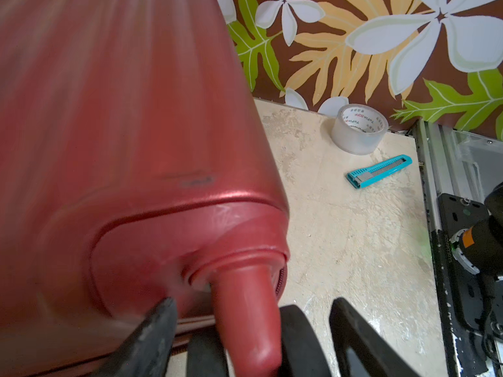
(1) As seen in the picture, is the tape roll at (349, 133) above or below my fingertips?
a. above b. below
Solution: a
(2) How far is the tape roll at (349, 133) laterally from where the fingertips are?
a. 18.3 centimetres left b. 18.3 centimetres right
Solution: b
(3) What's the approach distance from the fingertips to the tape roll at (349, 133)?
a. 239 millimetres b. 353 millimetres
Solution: b
